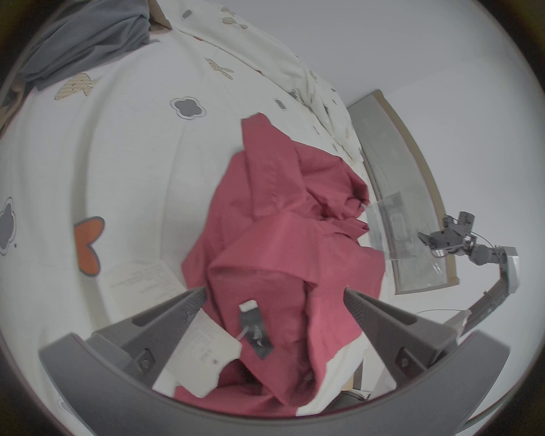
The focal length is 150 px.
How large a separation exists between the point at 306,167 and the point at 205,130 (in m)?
0.141

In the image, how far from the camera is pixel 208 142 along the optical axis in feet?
0.507

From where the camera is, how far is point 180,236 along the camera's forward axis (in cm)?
11.3

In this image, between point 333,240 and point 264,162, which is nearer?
point 264,162

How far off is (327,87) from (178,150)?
103.8cm

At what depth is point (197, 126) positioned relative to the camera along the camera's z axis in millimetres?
150

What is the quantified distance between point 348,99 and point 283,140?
134.2cm

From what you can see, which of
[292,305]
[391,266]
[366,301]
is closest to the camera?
[366,301]

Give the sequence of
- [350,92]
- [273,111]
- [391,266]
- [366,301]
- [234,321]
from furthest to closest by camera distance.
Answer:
[350,92] > [391,266] > [273,111] > [234,321] > [366,301]

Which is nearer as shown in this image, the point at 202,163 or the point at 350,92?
the point at 202,163

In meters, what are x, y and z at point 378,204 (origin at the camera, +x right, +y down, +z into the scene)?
(0.378, -0.048, 0.451)

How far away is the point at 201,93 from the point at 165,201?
180 millimetres

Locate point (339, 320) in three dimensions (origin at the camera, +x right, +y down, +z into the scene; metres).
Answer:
(0.113, 0.173, 0.206)

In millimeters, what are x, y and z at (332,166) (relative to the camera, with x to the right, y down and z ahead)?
(96, -83, 217)

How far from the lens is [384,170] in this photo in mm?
828

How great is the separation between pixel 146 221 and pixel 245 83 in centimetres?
34.0

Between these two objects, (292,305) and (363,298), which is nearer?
(363,298)

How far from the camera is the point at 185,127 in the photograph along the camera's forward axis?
0.455ft

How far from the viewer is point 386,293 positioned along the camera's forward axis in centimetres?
51.1

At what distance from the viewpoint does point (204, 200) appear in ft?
0.445

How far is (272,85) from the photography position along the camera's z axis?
338mm

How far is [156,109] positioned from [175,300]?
0.640ft

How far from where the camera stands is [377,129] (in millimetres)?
844
